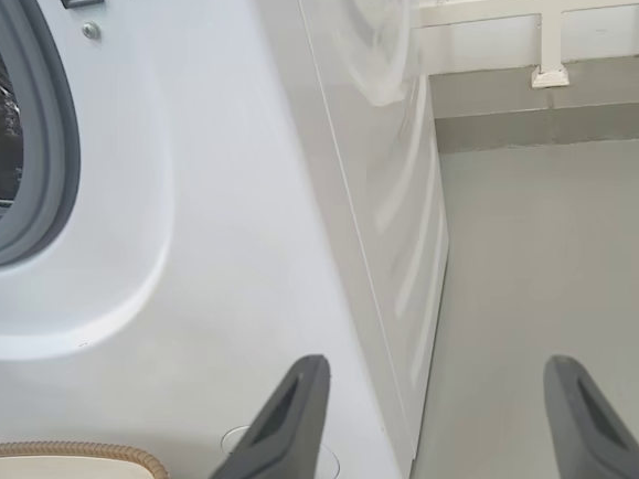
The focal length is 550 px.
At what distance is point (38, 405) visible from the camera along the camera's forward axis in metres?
0.518

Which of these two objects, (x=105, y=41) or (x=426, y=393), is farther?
(x=426, y=393)

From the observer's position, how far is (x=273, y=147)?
0.287 metres

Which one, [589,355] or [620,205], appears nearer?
[589,355]

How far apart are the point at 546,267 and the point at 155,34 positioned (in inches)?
23.17

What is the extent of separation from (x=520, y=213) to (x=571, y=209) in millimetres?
77

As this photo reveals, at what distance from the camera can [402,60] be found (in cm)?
49.6

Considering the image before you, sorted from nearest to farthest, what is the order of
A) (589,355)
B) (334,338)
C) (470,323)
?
1. (334,338)
2. (589,355)
3. (470,323)

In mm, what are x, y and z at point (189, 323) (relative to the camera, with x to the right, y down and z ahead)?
(-88, 59, 394)

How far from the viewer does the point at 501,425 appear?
20.73 inches

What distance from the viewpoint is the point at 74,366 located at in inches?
18.20

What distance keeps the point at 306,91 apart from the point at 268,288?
4.92 inches

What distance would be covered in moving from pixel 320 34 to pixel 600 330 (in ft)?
1.576

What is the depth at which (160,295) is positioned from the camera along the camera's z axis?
38.3 centimetres

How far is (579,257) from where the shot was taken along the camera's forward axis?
0.700 meters

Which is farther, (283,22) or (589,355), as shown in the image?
(589,355)

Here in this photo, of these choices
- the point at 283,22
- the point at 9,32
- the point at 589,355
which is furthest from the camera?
the point at 589,355

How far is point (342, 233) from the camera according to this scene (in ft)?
1.105

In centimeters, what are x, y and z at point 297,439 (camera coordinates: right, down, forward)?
(-0.3, 2.9, 8.0)

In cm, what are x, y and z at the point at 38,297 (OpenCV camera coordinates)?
(-20.9, 4.5, 44.8)

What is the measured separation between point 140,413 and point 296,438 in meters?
0.450

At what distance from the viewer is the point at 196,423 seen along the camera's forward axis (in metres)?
0.477

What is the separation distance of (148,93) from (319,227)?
0.362 feet
